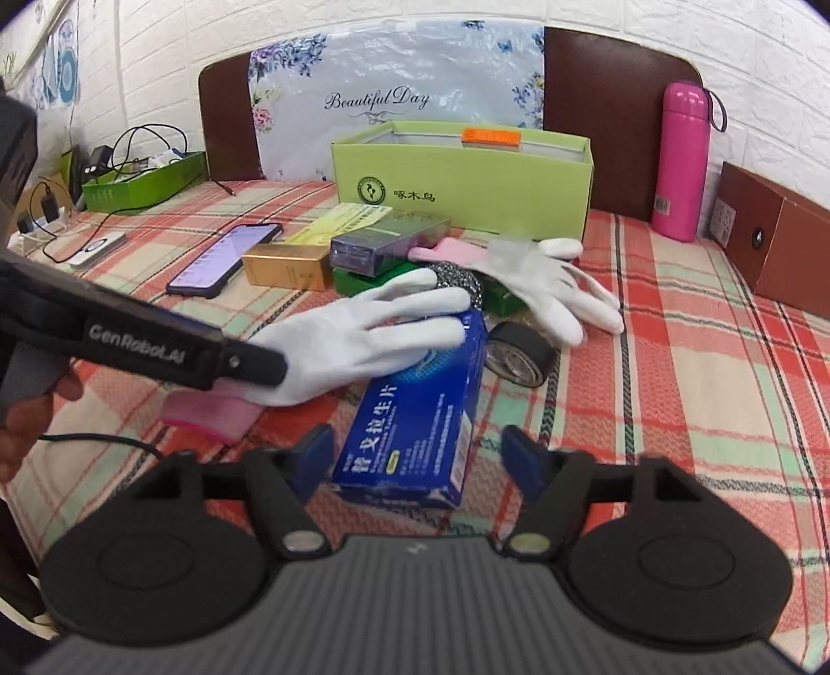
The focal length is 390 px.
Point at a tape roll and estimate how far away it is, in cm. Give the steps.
Pixel: (519, 359)
Edges: (506, 379), (532, 328)
Apparent size = sqrt((532 - 506)^2 + (379 - 328)^2) = 57 px
Actual size ≈ 3.5 cm
Depth = focal length * actual size / apparent size = 390 * 3.5 / 57 = 23.9 cm
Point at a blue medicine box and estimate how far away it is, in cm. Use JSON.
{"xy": [415, 416], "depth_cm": 16.7}
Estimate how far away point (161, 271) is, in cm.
36.4
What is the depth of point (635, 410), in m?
0.206
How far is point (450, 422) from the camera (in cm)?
16.1
